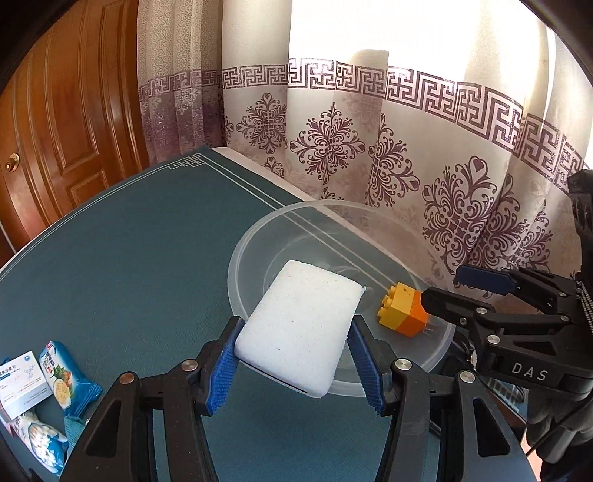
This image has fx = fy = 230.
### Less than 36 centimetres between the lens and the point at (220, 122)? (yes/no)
no

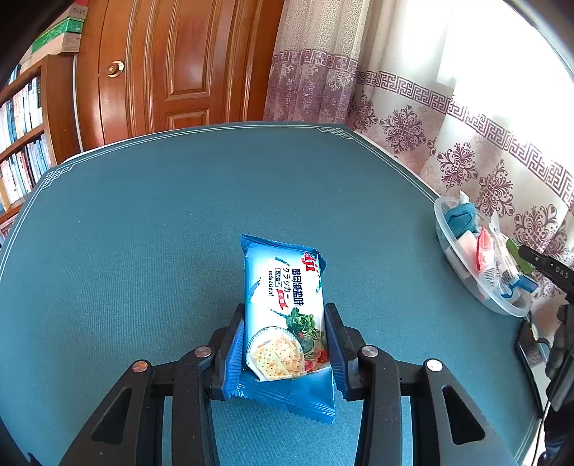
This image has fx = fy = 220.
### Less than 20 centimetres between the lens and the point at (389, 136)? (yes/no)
no

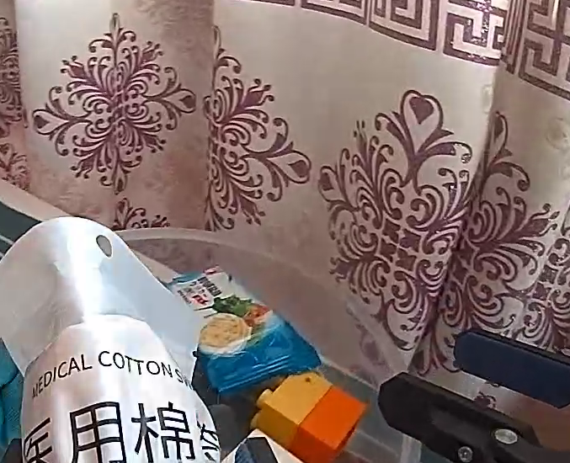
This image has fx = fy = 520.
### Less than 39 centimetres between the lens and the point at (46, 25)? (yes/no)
yes

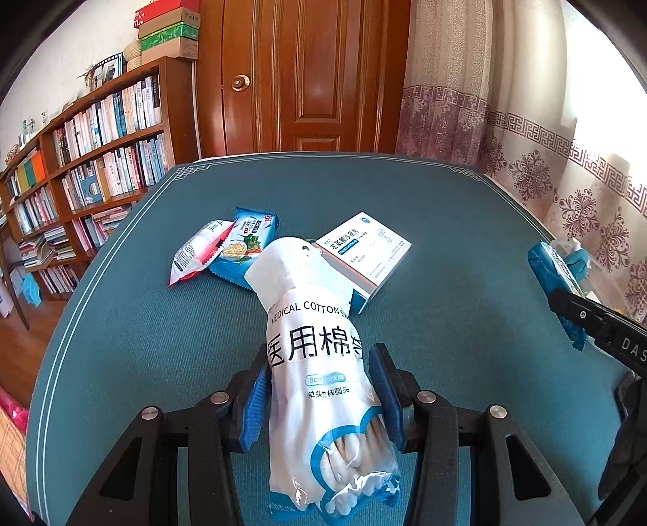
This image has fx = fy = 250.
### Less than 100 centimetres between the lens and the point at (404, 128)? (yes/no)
yes

